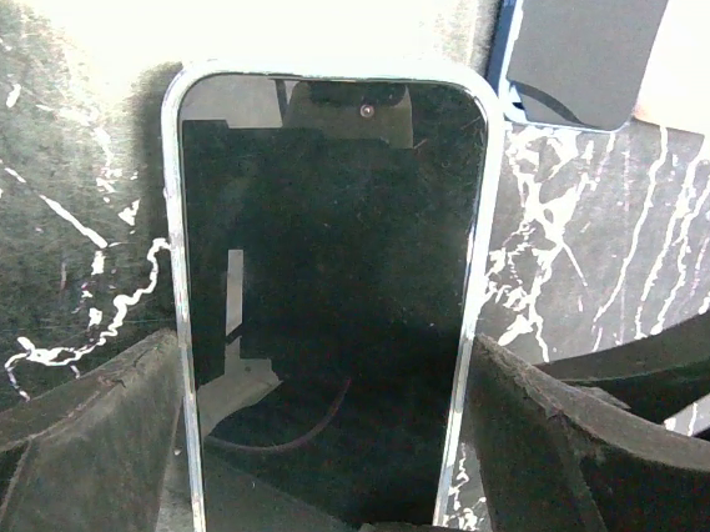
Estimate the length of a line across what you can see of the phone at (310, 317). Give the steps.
Real size ≈ 7.5 cm
Opposite edges: (179, 317), (476, 317)
Size in the image = 476 − 179 = 297 px
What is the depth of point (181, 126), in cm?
11.8
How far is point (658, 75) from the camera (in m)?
0.21
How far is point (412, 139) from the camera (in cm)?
12.0
